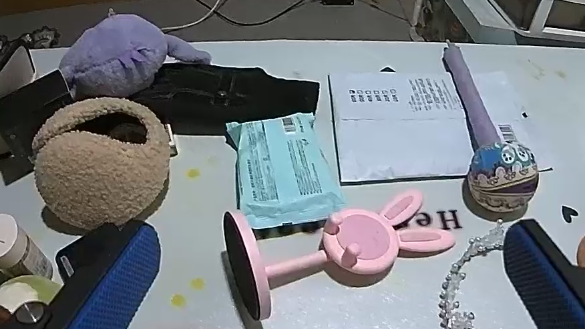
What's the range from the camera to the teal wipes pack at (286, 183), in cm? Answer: It's 40.5 cm away.
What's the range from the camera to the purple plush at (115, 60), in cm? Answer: It's 42.0 cm away.
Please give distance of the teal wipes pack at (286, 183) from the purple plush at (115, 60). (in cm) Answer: Roughly 23.9 cm.
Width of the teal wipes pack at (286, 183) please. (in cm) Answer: Looks like 9.5 cm.
